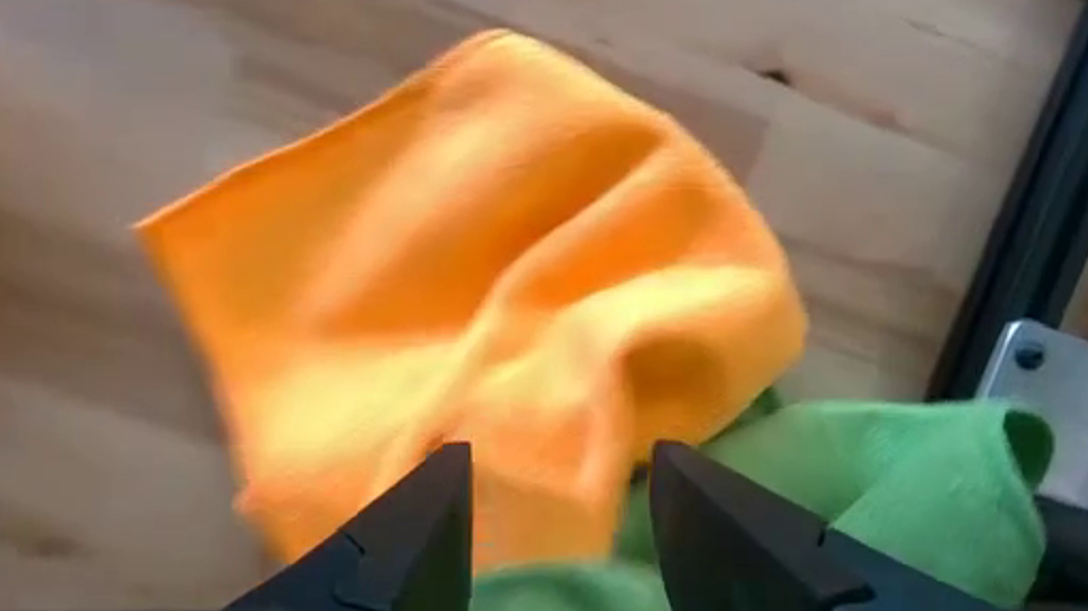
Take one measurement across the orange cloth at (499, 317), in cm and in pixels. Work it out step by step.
True size ≈ 16.5 cm
Edge pixels: (239, 461), (735, 187)
Apparent size = √((735 − 239)² + (461 − 187)²) = 567 px
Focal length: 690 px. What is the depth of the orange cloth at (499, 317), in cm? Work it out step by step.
Depth = focal length × true size ÷ apparent size = 690 × 16.5 ÷ 567 = 20.1 cm
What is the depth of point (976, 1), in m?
0.229
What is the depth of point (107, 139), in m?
0.221
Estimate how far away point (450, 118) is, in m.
0.215
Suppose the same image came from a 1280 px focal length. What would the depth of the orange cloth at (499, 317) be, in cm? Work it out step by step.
Depth = focal length × true size ÷ apparent size = 1280 × 16.5 ÷ 567 = 37.2 cm
